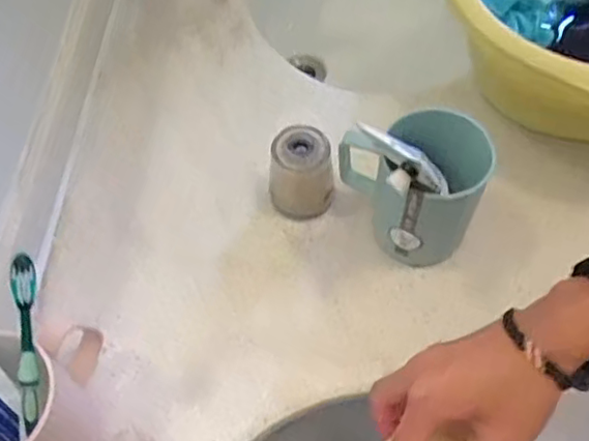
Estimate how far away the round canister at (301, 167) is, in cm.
53.7
